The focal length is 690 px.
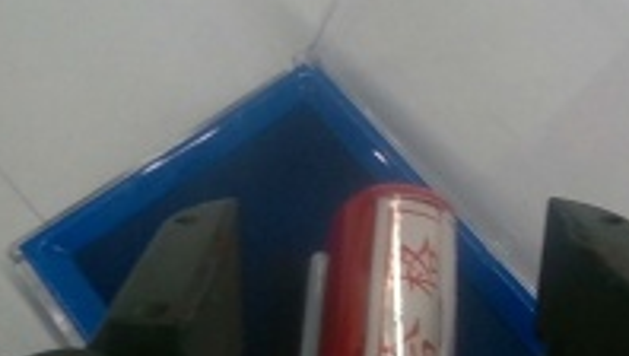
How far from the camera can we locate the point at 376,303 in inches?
4.80

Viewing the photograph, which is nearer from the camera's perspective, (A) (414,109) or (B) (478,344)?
(B) (478,344)

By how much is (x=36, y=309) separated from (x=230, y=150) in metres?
0.06

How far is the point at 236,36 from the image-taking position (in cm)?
19.9

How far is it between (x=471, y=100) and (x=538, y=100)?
20 millimetres

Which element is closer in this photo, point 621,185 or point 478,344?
point 478,344

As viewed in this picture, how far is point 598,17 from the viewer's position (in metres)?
0.21

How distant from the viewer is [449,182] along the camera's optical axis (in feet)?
0.61

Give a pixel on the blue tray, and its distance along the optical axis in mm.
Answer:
[135,224], 155 mm

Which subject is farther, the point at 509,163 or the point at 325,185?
the point at 509,163

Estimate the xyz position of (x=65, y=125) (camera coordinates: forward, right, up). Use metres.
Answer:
(0.182, -0.065, 0.013)

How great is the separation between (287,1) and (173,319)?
148 mm

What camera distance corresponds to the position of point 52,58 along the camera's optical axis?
19.1 centimetres

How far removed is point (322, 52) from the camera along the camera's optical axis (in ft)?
0.65

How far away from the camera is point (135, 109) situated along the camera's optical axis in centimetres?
18.6

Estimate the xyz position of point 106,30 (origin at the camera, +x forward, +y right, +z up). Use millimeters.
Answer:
(196, -58, 41)

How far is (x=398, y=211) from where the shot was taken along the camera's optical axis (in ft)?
0.42

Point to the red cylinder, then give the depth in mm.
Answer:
[389, 319], 120 mm

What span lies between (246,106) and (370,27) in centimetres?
5.5
